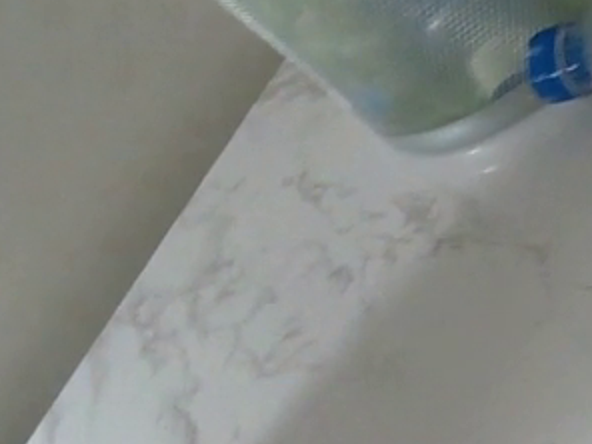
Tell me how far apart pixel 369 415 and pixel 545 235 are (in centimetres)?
11.1

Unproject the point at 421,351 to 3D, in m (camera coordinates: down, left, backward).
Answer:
(0.057, -0.056, -0.345)

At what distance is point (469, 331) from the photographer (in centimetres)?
32.9

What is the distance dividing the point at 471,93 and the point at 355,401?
156 mm

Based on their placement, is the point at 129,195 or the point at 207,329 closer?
the point at 207,329

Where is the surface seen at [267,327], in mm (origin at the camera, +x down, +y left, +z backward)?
(61, 16, -461)

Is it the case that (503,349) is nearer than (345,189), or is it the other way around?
(503,349)

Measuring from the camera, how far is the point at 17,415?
0.699m

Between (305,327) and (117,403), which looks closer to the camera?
(305,327)

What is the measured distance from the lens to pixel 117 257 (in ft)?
2.393

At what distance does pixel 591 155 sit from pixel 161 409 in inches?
12.07

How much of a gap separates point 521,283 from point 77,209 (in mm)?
480

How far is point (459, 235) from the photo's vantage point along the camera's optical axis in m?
0.374

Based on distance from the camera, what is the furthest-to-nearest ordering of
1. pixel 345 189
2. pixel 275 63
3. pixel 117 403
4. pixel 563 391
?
1. pixel 275 63
2. pixel 117 403
3. pixel 345 189
4. pixel 563 391

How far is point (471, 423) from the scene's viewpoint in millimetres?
297

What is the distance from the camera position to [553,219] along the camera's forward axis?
0.330 metres

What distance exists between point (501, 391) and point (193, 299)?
0.306m

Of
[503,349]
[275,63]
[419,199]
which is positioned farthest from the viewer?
[275,63]

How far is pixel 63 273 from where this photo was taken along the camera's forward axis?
710mm

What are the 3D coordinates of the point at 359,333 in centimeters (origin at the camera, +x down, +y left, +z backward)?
(5.5, -3.1, -38.9)

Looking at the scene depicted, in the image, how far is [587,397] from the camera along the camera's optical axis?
10.31 inches

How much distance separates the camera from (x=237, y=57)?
30.28 inches

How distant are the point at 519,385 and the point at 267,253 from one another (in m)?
0.253
